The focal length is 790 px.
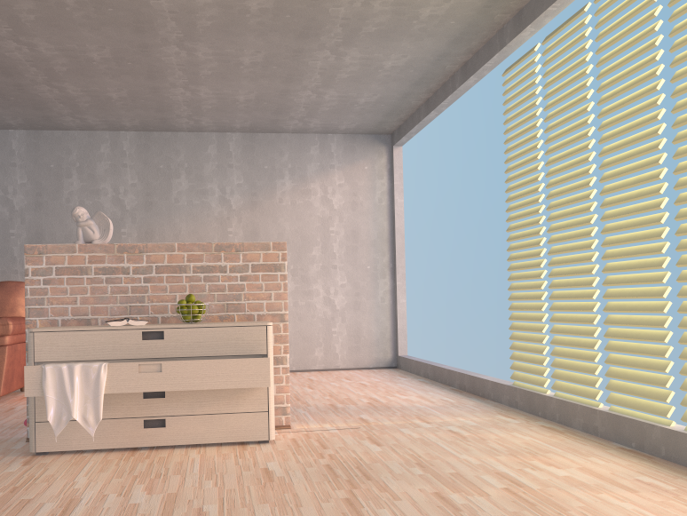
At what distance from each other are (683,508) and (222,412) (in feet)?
7.19

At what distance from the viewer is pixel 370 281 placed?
8.26 meters

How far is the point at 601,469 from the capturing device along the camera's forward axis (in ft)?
10.4

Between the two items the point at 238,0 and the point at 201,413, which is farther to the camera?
the point at 238,0

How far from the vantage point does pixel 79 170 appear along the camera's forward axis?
785 centimetres

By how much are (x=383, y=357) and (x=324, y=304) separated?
0.84 metres

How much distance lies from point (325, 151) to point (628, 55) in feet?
15.8

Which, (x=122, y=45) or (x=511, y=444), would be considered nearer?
(x=511, y=444)

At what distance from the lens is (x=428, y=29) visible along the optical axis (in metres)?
5.19

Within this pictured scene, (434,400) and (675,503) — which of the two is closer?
(675,503)

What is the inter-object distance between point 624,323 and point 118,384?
7.83 feet

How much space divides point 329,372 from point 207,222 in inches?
77.4

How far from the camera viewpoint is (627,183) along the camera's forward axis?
12.1 feet

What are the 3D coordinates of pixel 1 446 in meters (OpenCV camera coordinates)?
(-1.78, 0.98, 4.06)

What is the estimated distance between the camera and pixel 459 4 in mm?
4773

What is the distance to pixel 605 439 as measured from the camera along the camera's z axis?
384 cm

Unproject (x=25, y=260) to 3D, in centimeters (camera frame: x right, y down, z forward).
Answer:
(-171, 2, 423)

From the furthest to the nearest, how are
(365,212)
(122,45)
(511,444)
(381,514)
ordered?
1. (365,212)
2. (122,45)
3. (511,444)
4. (381,514)

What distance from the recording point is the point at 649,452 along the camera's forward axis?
3.45 m

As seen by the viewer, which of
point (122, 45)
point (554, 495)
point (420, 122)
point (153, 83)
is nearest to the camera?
point (554, 495)

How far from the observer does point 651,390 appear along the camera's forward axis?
3.51 meters

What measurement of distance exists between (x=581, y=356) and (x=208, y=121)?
4665 millimetres

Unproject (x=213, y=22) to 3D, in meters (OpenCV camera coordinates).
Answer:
(-0.81, -1.47, 4.98)
